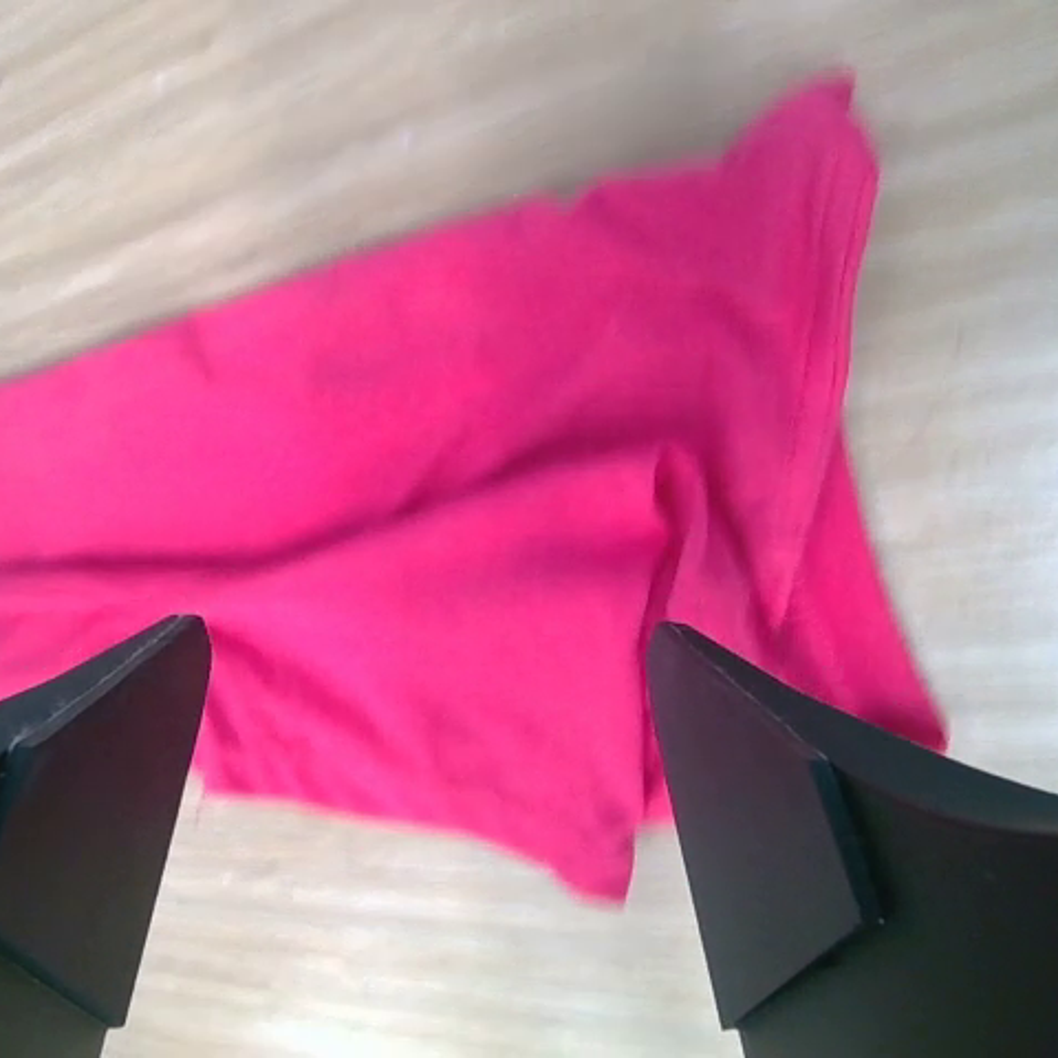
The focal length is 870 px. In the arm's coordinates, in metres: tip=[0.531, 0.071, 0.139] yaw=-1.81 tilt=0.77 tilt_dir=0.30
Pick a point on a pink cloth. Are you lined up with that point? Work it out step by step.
Pink cloth: at (437, 468)
Spot straight below the gripper: (600, 510)
Offset right in the picture ≈ -0.054 m
Offset up in the picture ≈ 0.006 m
Picture right, in the arm's axes = (cos(yaw), sin(yaw)) = (cos(-1.81), sin(-1.81)) = (-0.237, -0.972)
Picture up, in the arm's axes = (-sin(yaw), cos(yaw)) = (0.972, -0.237)
Move = offset right × picture right + offset up × picture up = -0.054 × (-0.237, -0.972) + 0.006 × (0.972, -0.237) = (0.019, 0.051) m
New position = tip + move = (0.531, 0.071) + (0.019, 0.051) = (0.550, 0.122) m
Distance to move = √(0.019² + 0.051²) = 0.054 m
Lined up (within 0.02 m)? 0.054 ≥ 0.02, so no
